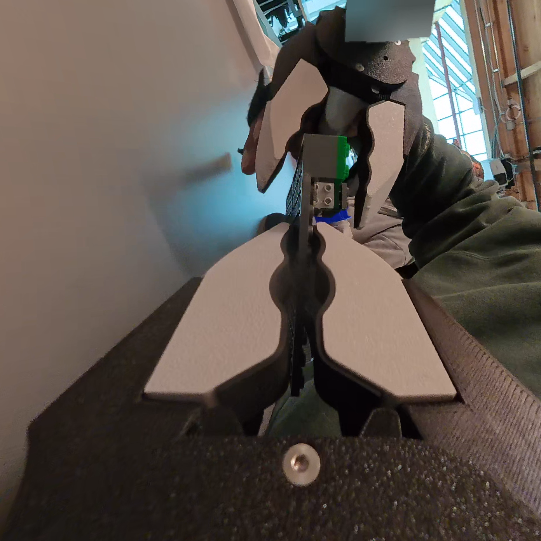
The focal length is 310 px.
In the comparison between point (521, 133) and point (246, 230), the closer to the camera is point (246, 230).
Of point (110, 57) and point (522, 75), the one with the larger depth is point (522, 75).
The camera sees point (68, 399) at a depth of 6.9 centimetres.
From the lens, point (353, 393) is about 6.8 centimetres away.
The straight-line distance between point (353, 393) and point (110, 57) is 22.2 centimetres.
